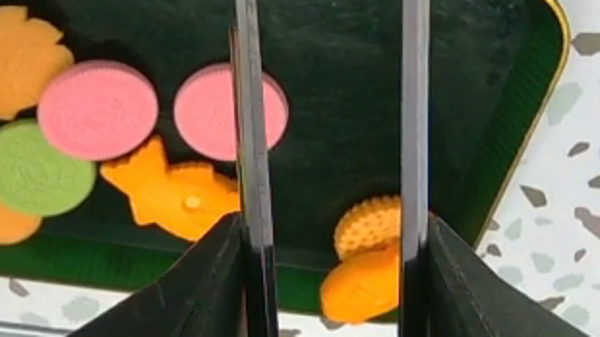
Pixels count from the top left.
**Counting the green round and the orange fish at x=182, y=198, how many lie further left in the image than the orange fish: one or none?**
one

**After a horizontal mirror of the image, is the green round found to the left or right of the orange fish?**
right

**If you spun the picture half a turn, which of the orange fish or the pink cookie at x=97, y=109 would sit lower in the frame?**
the pink cookie

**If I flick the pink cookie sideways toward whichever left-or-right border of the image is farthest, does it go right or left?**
right

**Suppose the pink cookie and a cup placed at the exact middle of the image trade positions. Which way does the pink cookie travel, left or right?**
right

